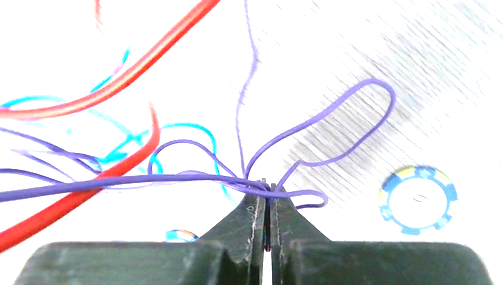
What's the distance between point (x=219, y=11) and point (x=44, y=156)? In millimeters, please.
~154 mm.
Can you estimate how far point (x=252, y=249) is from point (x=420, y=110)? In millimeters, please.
~124 mm.
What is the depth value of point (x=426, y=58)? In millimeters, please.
~147 mm.
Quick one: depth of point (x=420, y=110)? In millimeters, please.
~154 mm.
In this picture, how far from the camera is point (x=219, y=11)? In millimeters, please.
~168 mm.
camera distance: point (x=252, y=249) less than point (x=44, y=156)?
Yes.
